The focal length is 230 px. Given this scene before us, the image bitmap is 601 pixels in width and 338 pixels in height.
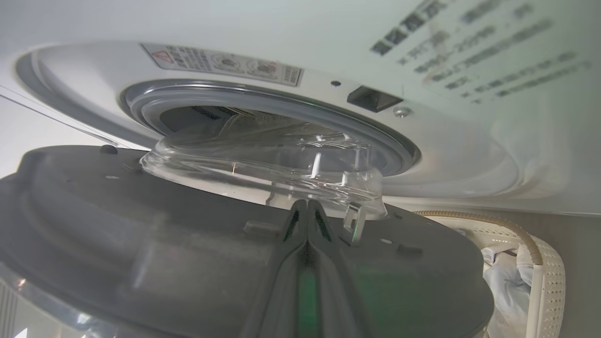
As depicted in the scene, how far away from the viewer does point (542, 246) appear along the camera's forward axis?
0.29 metres

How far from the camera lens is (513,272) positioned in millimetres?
349

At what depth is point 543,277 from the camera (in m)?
0.28

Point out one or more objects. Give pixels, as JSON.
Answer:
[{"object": "grey seal", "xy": [282, 103]}, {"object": "glass bowl", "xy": [263, 164]}]

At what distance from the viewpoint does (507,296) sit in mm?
342
